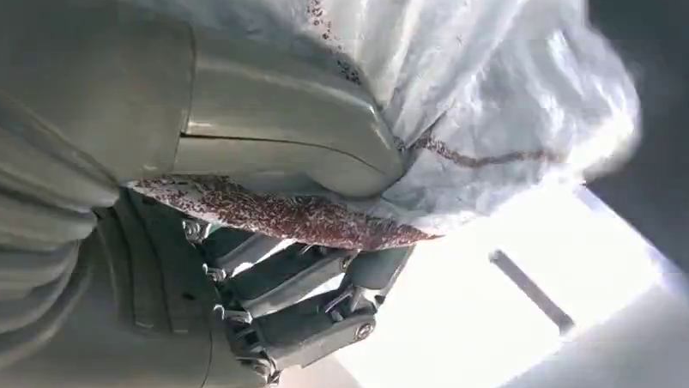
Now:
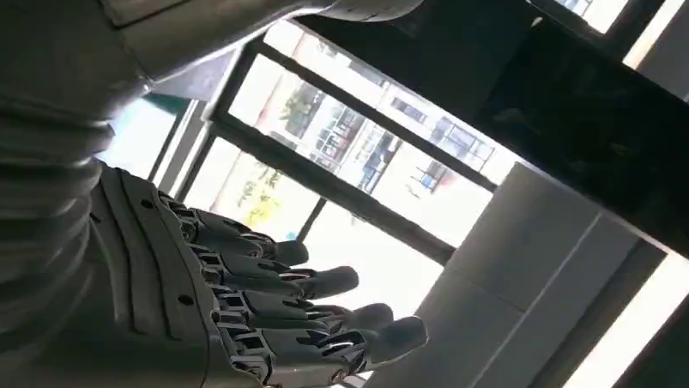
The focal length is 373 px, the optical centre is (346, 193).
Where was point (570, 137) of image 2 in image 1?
out of view
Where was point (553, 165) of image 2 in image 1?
out of view
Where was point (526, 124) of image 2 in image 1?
out of view
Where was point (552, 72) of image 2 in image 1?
out of view
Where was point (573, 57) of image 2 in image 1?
out of view
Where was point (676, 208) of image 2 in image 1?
out of view
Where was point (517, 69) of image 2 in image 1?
out of view
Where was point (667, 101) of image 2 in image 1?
out of view
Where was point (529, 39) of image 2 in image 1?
out of view
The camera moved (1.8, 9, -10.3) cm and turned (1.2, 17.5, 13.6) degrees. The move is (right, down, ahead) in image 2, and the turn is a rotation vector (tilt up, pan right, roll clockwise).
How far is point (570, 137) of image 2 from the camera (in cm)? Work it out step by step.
Match in image 1: out of view, so can't triangulate
Estimated depth ≈ 39.2 cm
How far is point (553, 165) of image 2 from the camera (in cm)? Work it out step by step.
Match in image 1: out of view, so can't triangulate
Estimated depth ≈ 39.8 cm
